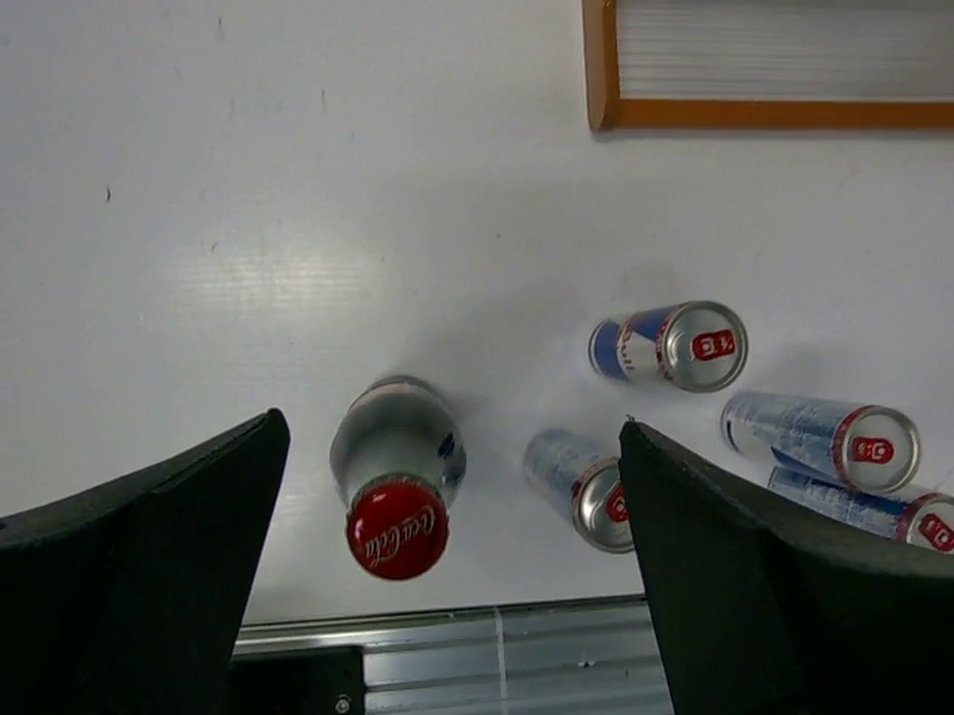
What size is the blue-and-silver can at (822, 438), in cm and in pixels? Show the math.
True size ≈ 13.3 cm
Opposite edges: (722, 418), (918, 458)
Size in the image = √((918 - 722)² + (458 - 418)²) = 200 px
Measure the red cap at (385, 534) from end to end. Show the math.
True size ≈ 2.7 cm
Opposite edges: (350, 548), (446, 512)
Size in the image = √((446 - 350)² + (548 - 512)²) = 103 px
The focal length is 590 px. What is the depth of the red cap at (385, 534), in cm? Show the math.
Distance = focal length · true size / size in the image = 590 · 2.7 / 103 = 15.5 cm
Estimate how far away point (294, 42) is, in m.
0.420
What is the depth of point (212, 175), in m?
0.414
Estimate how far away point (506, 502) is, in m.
0.445
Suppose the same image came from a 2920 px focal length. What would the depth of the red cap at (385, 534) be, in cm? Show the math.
Distance = focal length · true size / size in the image = 2920 · 2.7 / 103 = 76.5 cm
